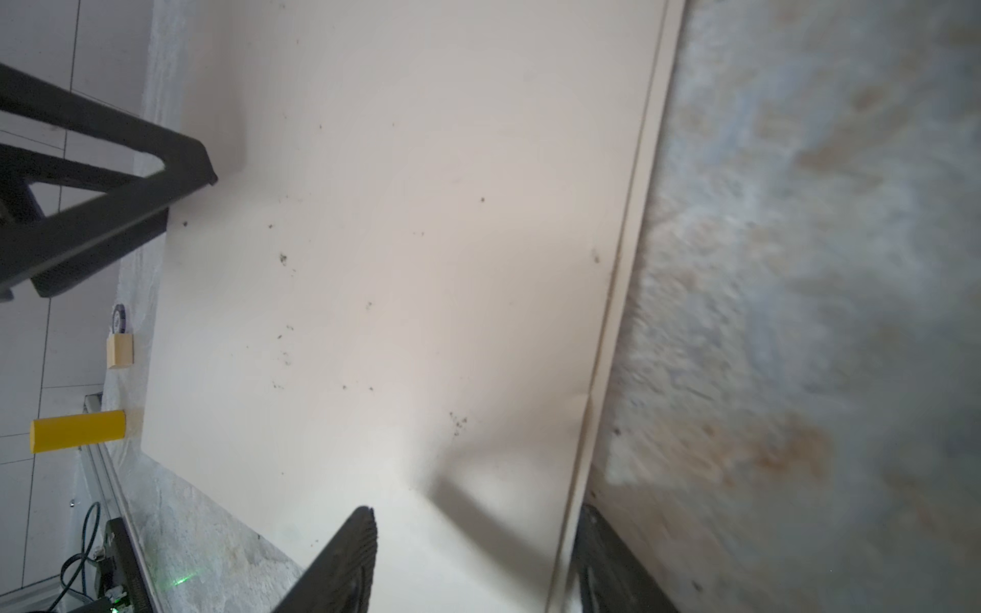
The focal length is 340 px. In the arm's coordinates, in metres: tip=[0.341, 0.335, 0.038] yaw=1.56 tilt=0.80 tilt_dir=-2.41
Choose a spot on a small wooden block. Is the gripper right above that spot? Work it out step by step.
Small wooden block: at (118, 351)
Going straight down, the gripper lands at: (503, 495)
Gap right in the picture ≈ -0.448 m
Gap up in the picture ≈ 0.046 m
Picture right, in the arm's axes = (cos(yaw), sin(yaw)) = (cos(1.56), sin(1.56)) = (0.011, 1.000)
Picture up, in the arm's axes = (-sin(yaw), cos(yaw)) = (-1.000, 0.011)
Move = gap right × picture right + gap up × picture up = -0.448 × (0.011, 1.000) + 0.046 × (-1.000, 0.011) = (-0.051, -0.447) m
New position = tip + move = (0.341, 0.335) + (-0.051, -0.447) = (0.290, -0.112) m
Distance to move = √((-0.051)² + (-0.447)²) = 0.450 m
Lined up (within 0.02 m)? 0.450 ≥ 0.02, so no
